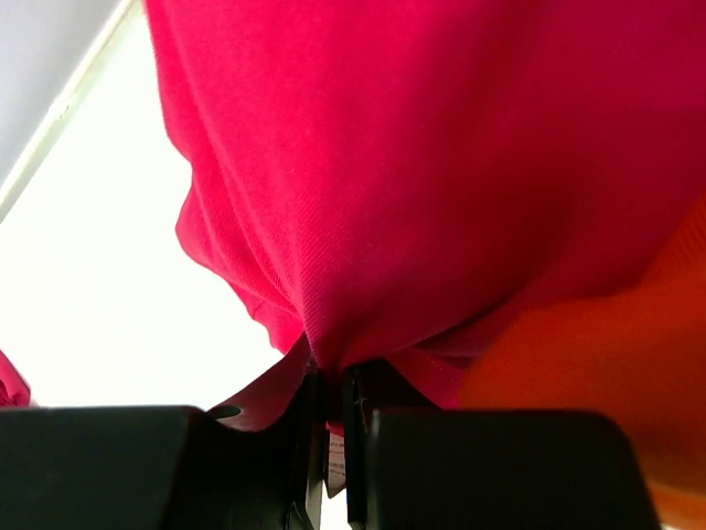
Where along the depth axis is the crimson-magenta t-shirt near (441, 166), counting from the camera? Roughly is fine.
roughly 10 cm

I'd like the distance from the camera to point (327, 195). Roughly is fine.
roughly 10 cm

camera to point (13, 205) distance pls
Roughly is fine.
roughly 57 cm

